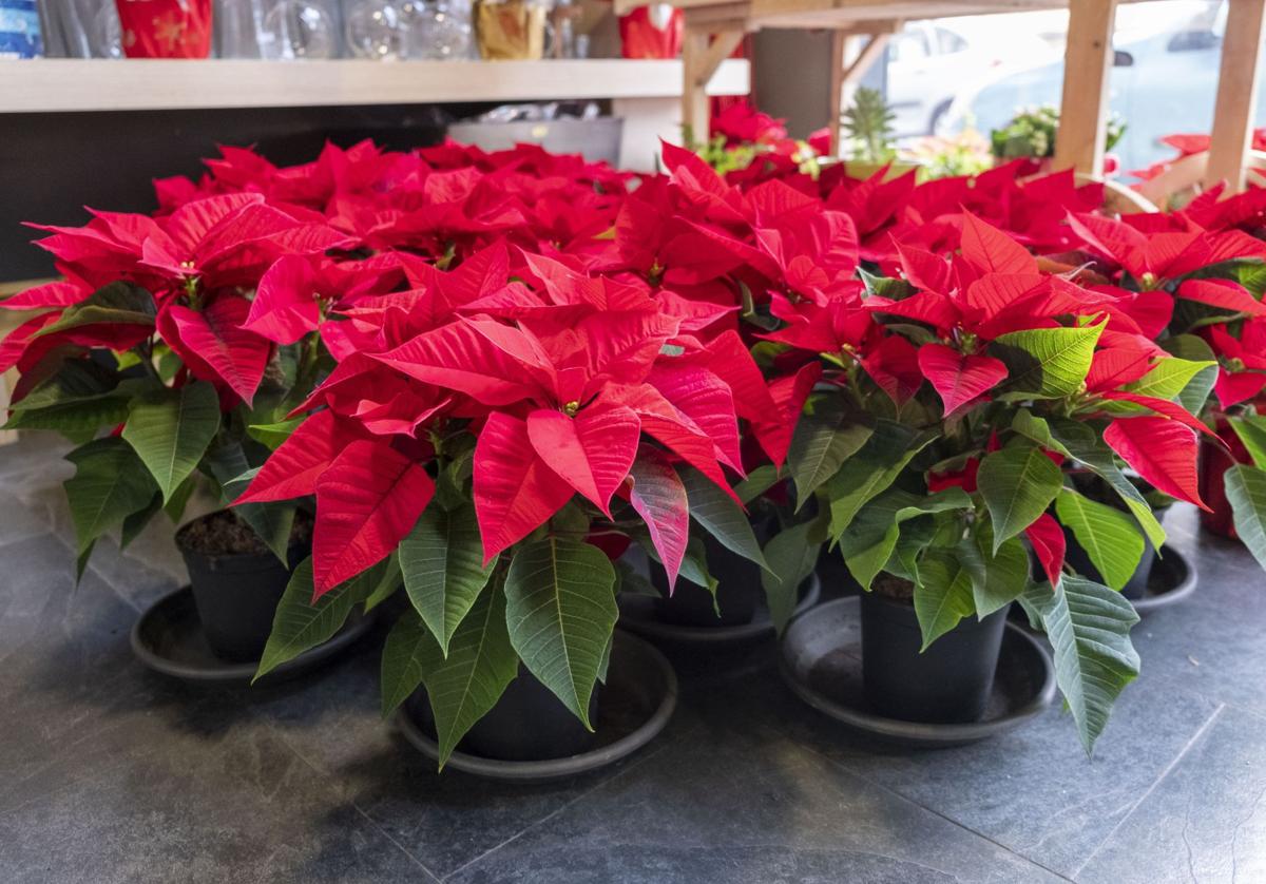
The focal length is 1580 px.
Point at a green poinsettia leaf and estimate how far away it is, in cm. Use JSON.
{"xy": [561, 616], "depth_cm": 97.5}
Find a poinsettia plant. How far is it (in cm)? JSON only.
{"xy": [505, 475], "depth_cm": 90.5}
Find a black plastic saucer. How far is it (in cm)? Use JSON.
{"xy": [615, 719], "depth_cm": 117.5}
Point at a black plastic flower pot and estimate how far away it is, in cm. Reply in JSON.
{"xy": [521, 725], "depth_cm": 109.6}
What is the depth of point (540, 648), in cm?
96.1
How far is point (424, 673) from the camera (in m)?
1.007
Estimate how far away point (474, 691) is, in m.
0.996
